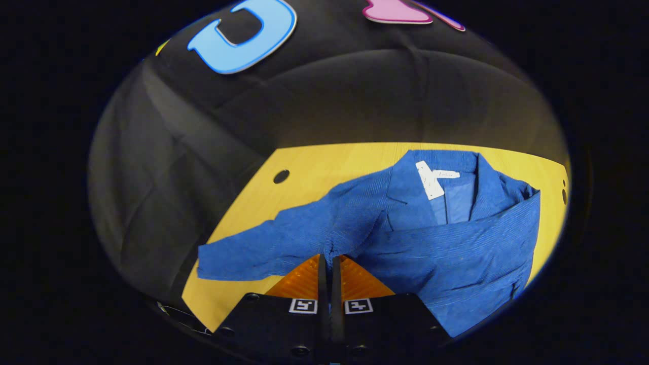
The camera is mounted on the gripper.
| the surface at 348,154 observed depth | 40 cm |
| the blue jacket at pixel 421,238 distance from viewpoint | 18 cm |
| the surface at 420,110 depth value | 25 cm |
